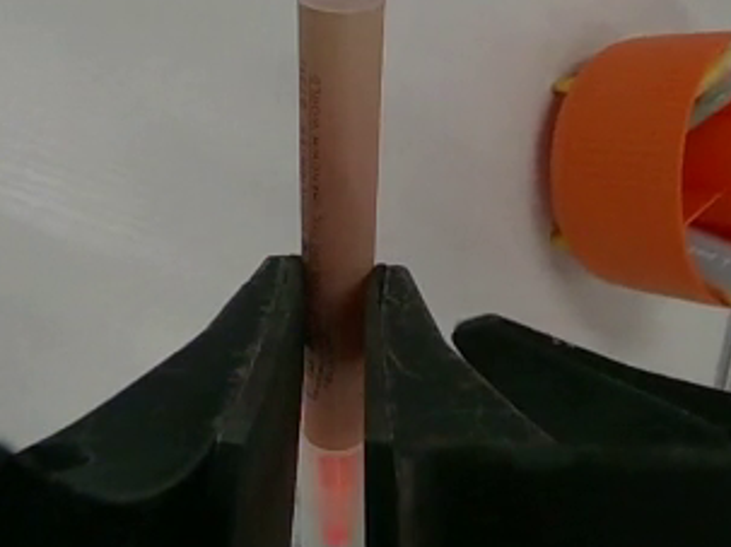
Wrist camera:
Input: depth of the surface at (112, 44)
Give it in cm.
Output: 33.8 cm
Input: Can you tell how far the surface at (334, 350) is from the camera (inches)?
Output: 5.7 in
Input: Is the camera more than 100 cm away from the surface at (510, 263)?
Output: no
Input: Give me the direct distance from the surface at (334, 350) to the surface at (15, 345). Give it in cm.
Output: 22.1 cm
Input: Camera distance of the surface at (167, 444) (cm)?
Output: 8.0 cm
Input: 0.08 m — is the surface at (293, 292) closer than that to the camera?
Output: no
